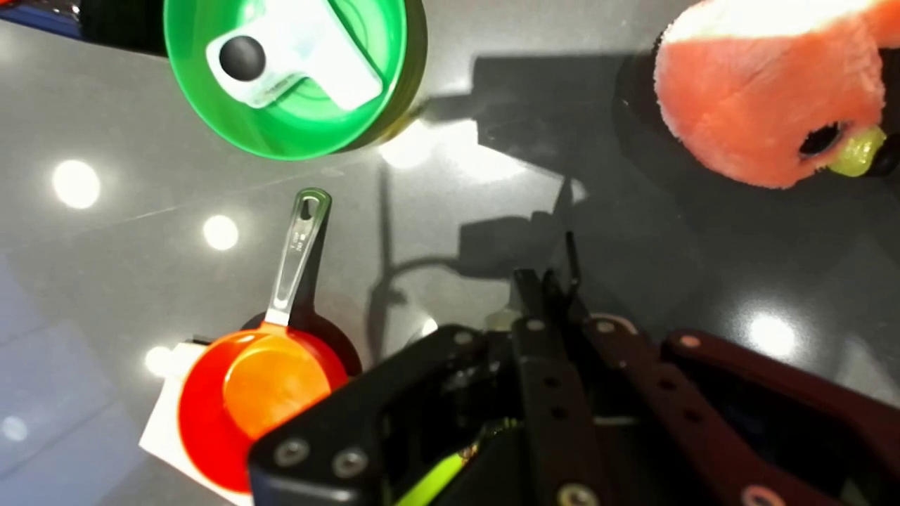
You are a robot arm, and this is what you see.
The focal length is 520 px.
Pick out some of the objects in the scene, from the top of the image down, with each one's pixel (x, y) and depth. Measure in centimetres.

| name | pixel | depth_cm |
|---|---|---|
| white plastic tool | [258, 61] | 25.1 |
| pink plush toy | [768, 93] | 19.7 |
| green plastic bowl | [304, 123] | 29.2 |
| orange measuring cup | [246, 384] | 33.8 |
| white paper | [160, 438] | 37.4 |

